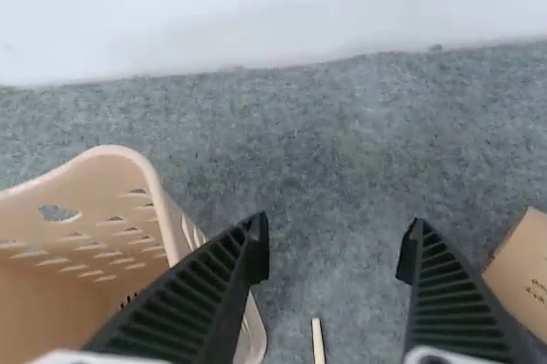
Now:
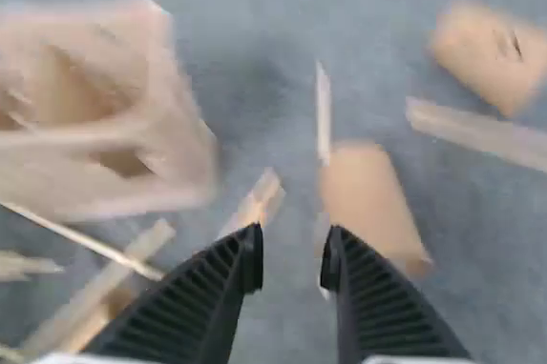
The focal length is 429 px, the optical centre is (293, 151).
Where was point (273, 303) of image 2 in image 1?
out of view
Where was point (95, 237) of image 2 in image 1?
out of view
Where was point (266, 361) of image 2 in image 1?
out of view
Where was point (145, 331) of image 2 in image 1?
on the gripper
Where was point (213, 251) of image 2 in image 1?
on the gripper
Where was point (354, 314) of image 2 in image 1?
on the gripper
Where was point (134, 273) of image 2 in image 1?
out of view
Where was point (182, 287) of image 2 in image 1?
on the gripper
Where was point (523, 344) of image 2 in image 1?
out of view
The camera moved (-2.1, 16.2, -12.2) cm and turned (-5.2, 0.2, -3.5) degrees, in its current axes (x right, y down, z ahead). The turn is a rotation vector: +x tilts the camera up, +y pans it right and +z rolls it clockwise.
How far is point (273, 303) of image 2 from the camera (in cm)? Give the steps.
Match in image 1: out of view, so can't triangulate
Estimated depth ≈ 31.4 cm
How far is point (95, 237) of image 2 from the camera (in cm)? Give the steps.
Match in image 1: out of view, so can't triangulate
Estimated depth ≈ 33.0 cm
